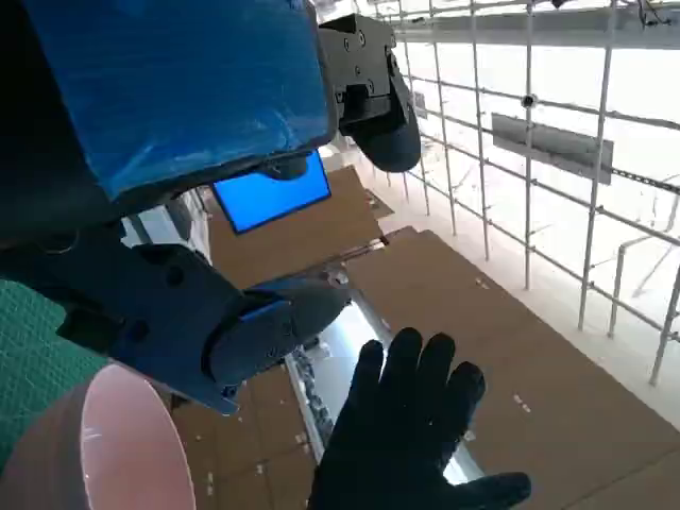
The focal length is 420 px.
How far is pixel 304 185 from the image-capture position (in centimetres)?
158.6
